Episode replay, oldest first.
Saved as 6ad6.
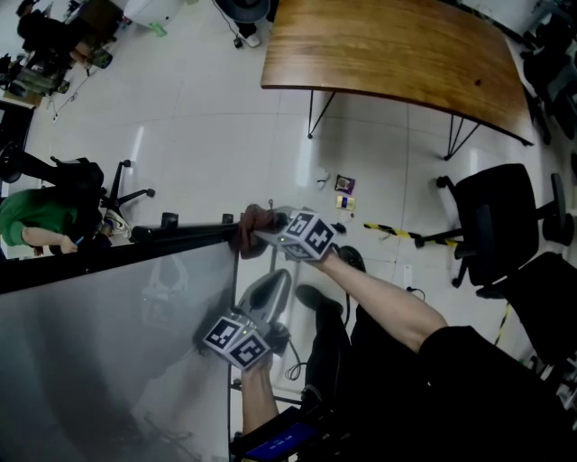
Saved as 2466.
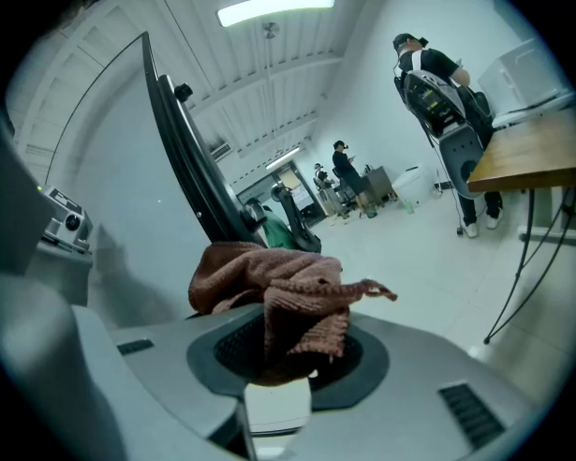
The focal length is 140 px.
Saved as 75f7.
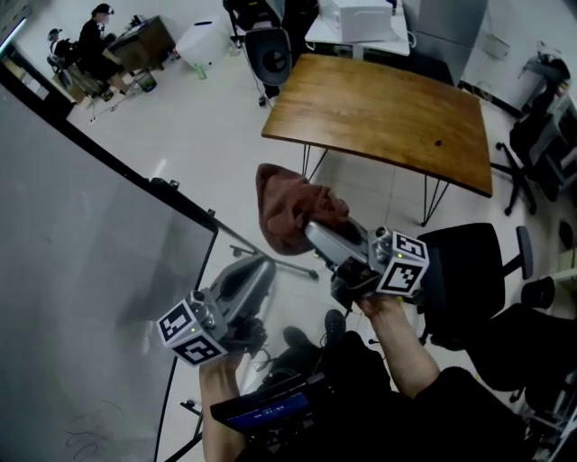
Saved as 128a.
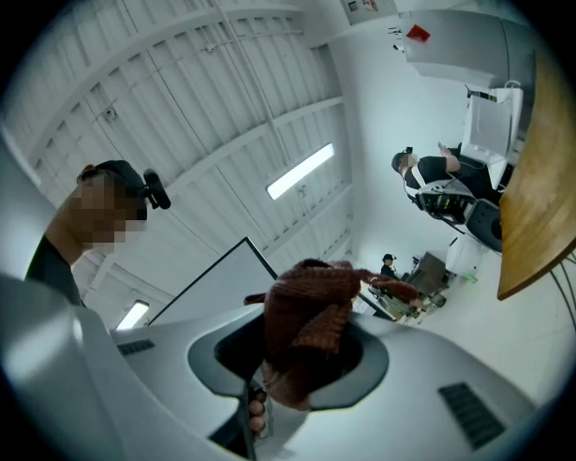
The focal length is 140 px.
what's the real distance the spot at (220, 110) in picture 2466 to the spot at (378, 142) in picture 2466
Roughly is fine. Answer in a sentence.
The distance separating the spot at (220, 110) in picture 2466 and the spot at (378, 142) in picture 2466 is roughly 2.7 m.
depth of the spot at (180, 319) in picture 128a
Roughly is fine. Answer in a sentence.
The picture puts the spot at (180, 319) in picture 128a at a depth of 0.5 m.
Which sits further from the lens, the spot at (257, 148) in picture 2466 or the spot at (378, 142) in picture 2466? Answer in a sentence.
Depth comparison of the spot at (378, 142) in picture 2466 and the spot at (257, 148) in picture 2466: the farther is the spot at (257, 148) in picture 2466.
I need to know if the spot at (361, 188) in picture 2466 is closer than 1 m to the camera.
no
